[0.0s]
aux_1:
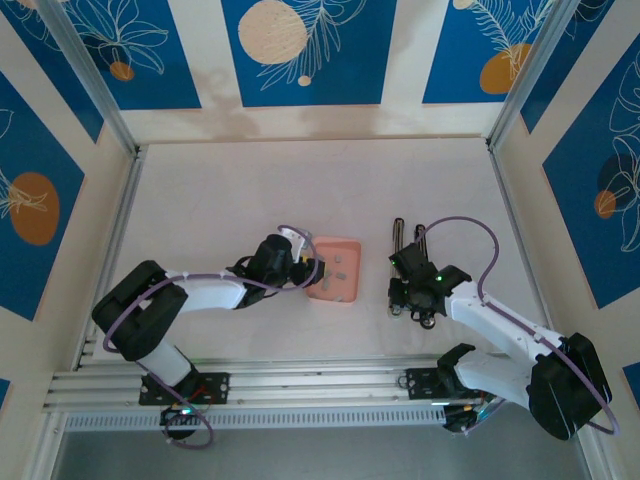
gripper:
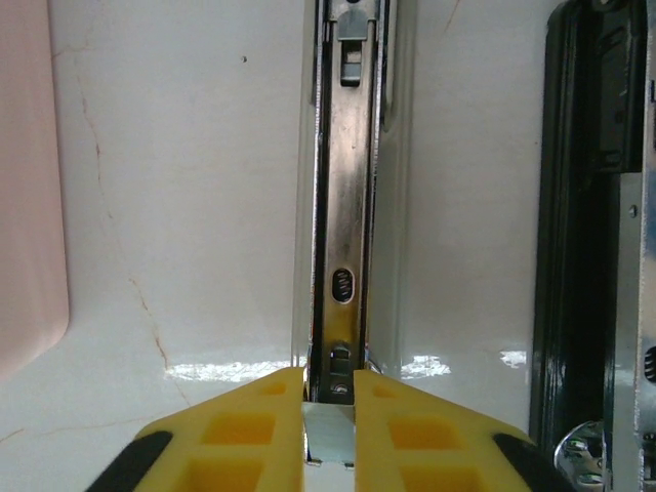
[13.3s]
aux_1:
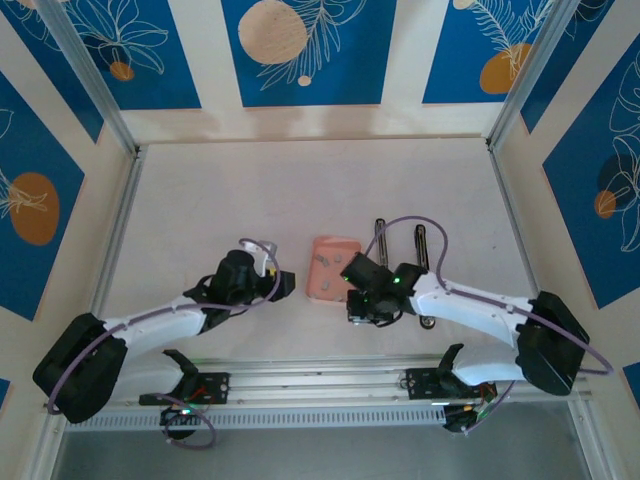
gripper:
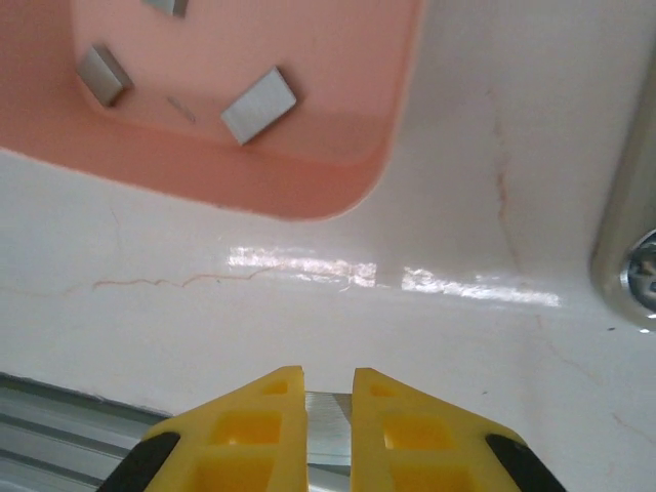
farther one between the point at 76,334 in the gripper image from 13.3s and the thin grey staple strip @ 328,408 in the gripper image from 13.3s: The point at 76,334 in the gripper image from 13.3s.
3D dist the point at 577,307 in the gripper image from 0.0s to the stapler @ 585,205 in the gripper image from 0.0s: 2.9 cm.
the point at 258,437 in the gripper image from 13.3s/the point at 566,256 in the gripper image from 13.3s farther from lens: The point at 566,256 in the gripper image from 13.3s.
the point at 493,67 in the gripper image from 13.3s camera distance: 11.0 cm.
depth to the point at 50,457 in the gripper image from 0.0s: 16.6 cm.
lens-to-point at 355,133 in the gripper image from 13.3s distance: 12.4 cm.
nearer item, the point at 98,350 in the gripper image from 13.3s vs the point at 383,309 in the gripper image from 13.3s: The point at 383,309 in the gripper image from 13.3s.
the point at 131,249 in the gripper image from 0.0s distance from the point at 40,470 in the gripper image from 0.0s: 10.9 cm.
